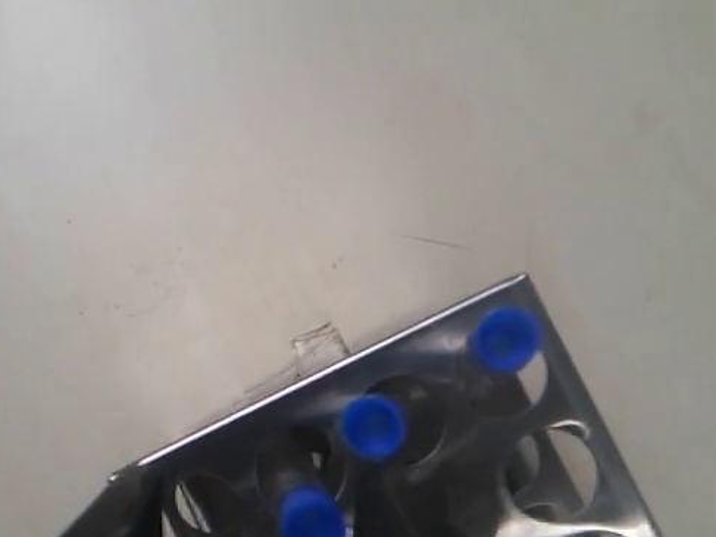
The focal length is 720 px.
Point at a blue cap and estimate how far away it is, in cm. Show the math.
Location: (506, 337)
Edge pixels: (481, 364), (531, 314)
Size in the image = √((531 − 481)² + (364 − 314)²) = 71 px
True size ≈ 1.3 cm
Depth = focal length × true size / size in the image = 720 × 1.3 / 71 = 13.2 cm
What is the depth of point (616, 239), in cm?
25.8
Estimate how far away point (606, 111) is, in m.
0.261
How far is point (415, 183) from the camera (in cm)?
26.1
